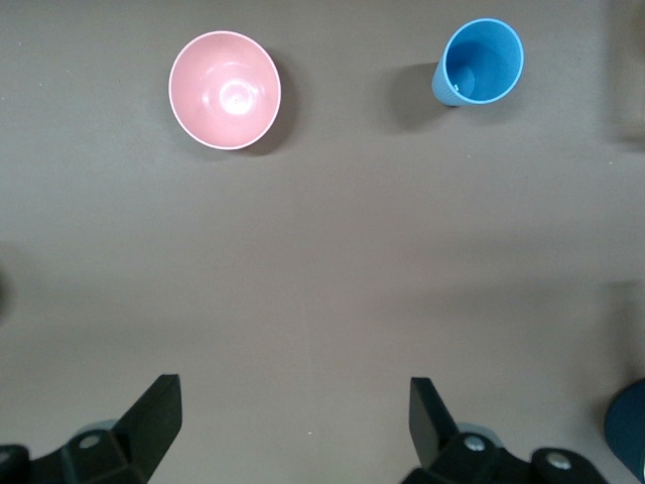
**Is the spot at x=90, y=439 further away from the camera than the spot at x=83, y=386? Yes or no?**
No.

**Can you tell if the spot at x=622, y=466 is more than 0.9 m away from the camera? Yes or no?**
No.

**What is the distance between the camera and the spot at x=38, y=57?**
Approximately 0.517 m.

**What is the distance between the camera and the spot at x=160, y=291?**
Around 0.570 m.

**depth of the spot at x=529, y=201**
Somewhere near 0.525 m.

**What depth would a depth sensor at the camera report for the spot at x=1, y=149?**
0.541 m, roughly.

